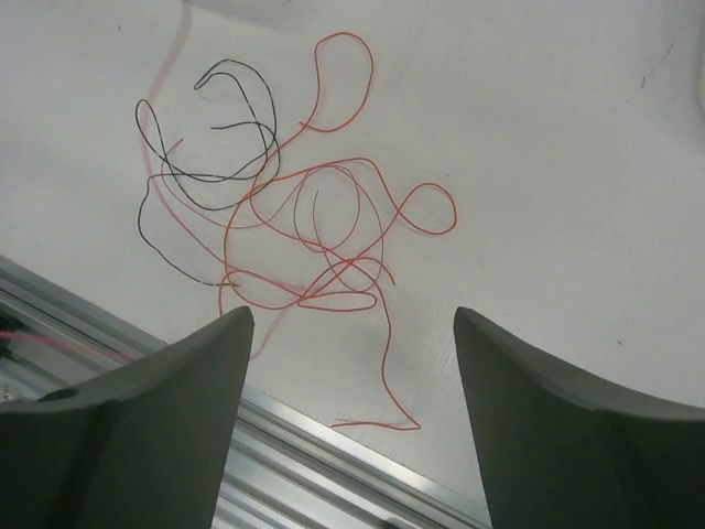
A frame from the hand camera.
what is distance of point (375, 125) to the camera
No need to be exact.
42 cm.
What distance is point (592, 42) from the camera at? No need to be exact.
41 cm.
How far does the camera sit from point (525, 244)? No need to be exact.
39 cm.
